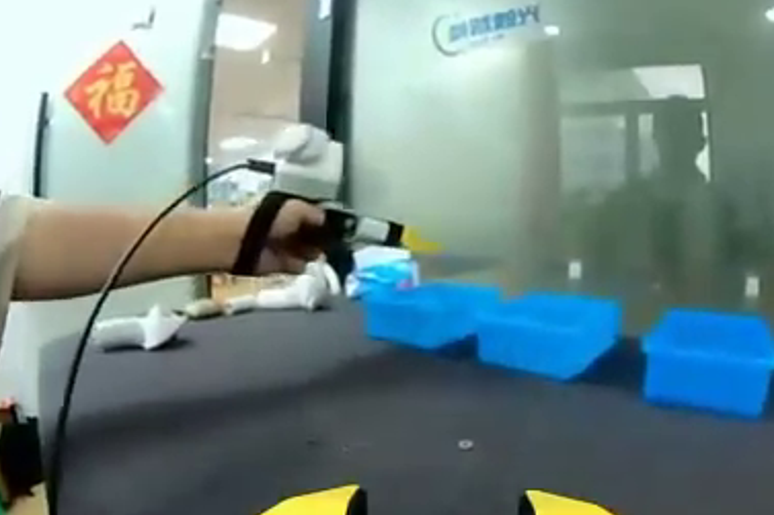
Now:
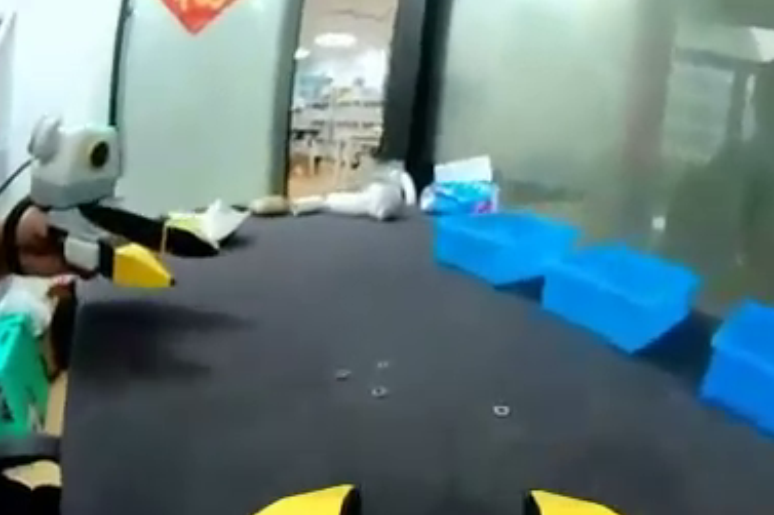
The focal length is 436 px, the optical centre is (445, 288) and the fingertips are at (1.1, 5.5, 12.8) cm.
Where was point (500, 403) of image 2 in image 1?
[463, 438]
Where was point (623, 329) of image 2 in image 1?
[556, 363]
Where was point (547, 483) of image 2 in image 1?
[538, 486]
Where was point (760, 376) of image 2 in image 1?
[695, 365]
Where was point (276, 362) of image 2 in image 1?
[241, 438]
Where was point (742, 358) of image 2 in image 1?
[674, 354]
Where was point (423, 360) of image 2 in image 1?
[380, 418]
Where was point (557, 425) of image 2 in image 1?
[519, 451]
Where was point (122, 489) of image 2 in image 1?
out of view
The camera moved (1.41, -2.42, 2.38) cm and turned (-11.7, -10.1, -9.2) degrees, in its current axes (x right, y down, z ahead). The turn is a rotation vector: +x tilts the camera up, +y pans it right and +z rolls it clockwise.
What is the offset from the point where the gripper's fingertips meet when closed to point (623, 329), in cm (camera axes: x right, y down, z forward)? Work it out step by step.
Match in image 1: (556, 363)
Lens distortion: small
Corrected for the turn = (556, 363) rotated by (11.7, 10.1, 9.2) degrees = (632, 299)
Parallax in y = 299 - 329 = -30 px
Pixels from centre = 299 - 288 = 11 px
Depth = (focal length * move down - pixels from centre * move ahead) / parallax = (436 * (-2.42) - 11 * 2.38) / (-30) = (-1055.12 - 26.18) / (-30) = -1081.3 / (-30) = 36.0 cm
Right of the camera ~ 15.7 cm
Down from the camera ~ 3.6 cm
Offset = (right, down, depth) - fingertips = (15.7, 3.6, 36.0) - (1.1, 5.5, 12.8) = (14.6, -1.9, 23.2) cm
Between the fingers? no
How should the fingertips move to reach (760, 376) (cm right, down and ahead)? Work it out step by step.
Match in image 1: (695, 365)
Lens distortion: large, but it has little effect on this depth
Corrected for the turn = (695, 365) rotated by (11.7, 10.1, 9.2) degrees = (790, 328)
Parallax in y = 328 - 376 = -48 px
Pixels from centre = 328 - 288 = 40 px
Depth = (focal length * move down - pixels from centre * move ahead) / parallax = (436 * (-2.42) - 40 * 2.38) / (-48) = (-1055.12 - 95.2) / (-48) = -1150.32 / (-48) = 24.0 cm
Right of the camera ~ 21.9 cm
Down from the camera ~ 6.1 cm
Offset = (right, down, depth) - fingertips = (21.9, 6.1, 24.0) - (1.1, 5.5, 12.8) = (20.8, 0.6, 11.2) cm
Between the fingers? no
